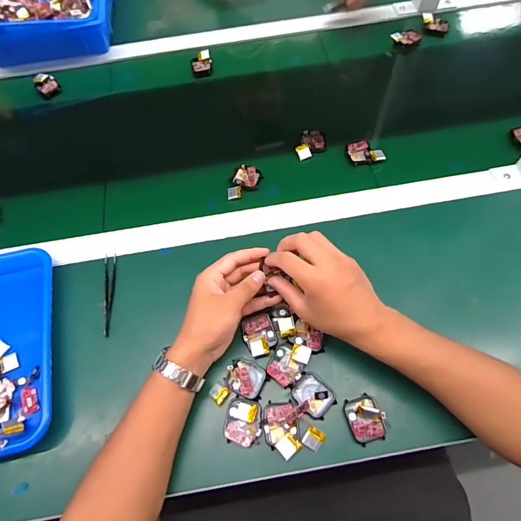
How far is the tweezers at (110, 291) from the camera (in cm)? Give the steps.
Opposite edges: (109, 256), (108, 337)
Physical size across the view ≈ 10.6 cm
Size in pixels = √((109 - 108)² + (337 - 256)²) = 81 px
Focal length ≈ 370 px
Distance = focal length · physical size / size in pixels = 370 · 10.6 / 81 = 48.4 cm
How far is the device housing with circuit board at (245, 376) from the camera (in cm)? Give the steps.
Opposite edges: (246, 358), (246, 398)
Physical size across the view ≈ 4.7 cm
Size in pixels = 398 - 358 = 40 px
Distance = focal length · physical size / size in pixels = 370 · 4.7 / 40 = 43.5 cm
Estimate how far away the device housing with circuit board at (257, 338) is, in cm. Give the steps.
Opposite edges: (252, 315), (267, 355)
Physical size across the view ≈ 5.2 cm
Size in pixels = √((267 - 252)² + (355 - 315)²) = 43 px
Distance = focal length · physical size / size in pixels = 370 · 5.2 / 43 = 44.7 cm
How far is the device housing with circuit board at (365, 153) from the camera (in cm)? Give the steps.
Opposite edges: (347, 156), (383, 151)
Physical size across the view ≈ 5.7 cm
Size in pixels = √((383 - 347)² + (156 - 151)²) = 36 px
Distance = focal length · physical size / size in pixels = 370 · 5.7 / 36 = 58.6 cm
